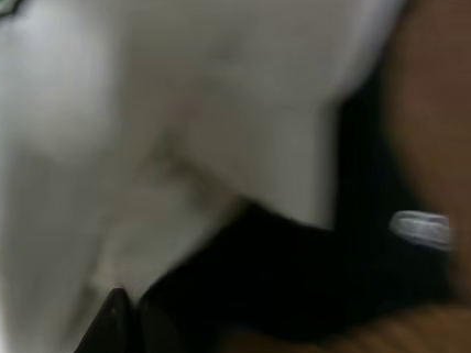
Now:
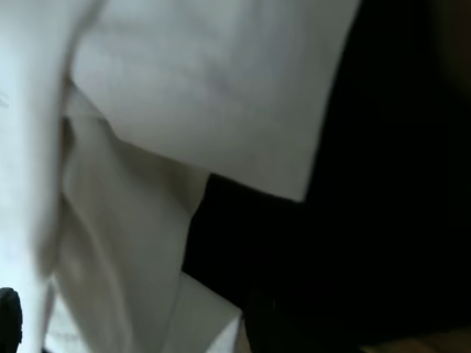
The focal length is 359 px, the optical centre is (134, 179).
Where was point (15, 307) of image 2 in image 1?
on the gripper
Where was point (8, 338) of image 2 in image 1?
on the gripper
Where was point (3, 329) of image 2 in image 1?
on the gripper
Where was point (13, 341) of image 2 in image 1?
on the gripper
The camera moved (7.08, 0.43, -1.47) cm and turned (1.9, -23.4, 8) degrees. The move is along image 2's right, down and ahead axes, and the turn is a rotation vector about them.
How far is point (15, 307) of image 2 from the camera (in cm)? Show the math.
Match in image 1: it moves with the camera, so can't triangulate
Depth by eye ~ 9.4 cm
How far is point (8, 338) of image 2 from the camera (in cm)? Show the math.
Match in image 1: it moves with the camera, so can't triangulate
Depth by eye ~ 8.8 cm
